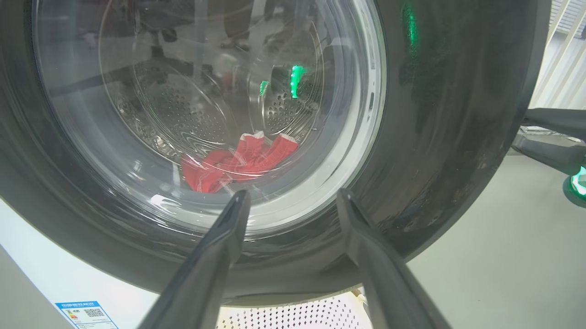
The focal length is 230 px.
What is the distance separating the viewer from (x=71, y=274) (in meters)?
0.31

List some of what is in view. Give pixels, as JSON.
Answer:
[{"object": "clothes", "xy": [238, 160]}]

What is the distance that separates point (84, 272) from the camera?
1.010 feet

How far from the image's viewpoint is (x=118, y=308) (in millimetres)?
364

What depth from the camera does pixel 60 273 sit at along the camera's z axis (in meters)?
0.30

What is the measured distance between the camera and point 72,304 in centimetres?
33.9

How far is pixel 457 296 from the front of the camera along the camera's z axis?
52.5 cm
